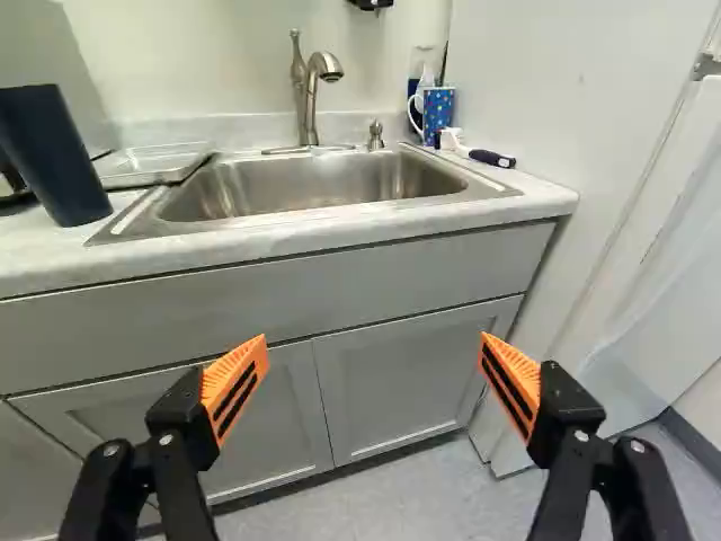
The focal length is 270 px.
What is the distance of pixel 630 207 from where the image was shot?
0.382 metres

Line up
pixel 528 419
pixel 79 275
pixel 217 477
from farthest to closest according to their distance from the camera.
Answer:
pixel 217 477, pixel 79 275, pixel 528 419

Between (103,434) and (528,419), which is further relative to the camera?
(103,434)

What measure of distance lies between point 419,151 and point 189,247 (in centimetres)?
62.6

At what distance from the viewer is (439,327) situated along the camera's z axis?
0.547 meters

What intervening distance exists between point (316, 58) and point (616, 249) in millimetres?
646

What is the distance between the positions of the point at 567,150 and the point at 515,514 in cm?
88.7

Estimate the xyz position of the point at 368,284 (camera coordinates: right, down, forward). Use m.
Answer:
(-0.003, 0.004, 0.433)

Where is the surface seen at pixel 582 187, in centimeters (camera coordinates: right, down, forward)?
(35.5, -15.9, 44.5)

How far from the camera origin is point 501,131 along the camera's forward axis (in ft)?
1.978

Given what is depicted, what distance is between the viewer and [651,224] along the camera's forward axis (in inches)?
14.24

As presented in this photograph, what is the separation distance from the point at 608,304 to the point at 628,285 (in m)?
0.043

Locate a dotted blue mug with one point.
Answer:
[439,113]

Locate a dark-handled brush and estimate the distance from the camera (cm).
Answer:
(492, 158), 60.0 cm

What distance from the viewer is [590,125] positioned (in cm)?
41.7

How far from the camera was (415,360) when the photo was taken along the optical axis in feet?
1.905

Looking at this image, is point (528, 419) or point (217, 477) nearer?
point (528, 419)

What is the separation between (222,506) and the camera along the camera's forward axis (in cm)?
72.0

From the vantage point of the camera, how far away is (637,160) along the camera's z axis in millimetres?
364
